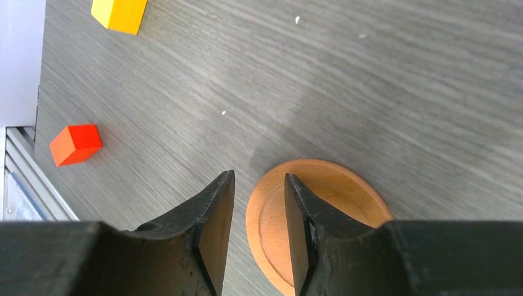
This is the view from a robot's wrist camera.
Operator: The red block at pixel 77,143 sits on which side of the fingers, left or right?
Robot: left
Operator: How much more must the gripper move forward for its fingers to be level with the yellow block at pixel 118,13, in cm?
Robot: 11.7 centimetres
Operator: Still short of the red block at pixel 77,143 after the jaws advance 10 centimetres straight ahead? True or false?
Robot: false
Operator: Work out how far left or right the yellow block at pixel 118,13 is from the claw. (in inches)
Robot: left: 4.0 inches
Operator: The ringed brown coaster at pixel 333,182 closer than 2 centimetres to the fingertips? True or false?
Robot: false
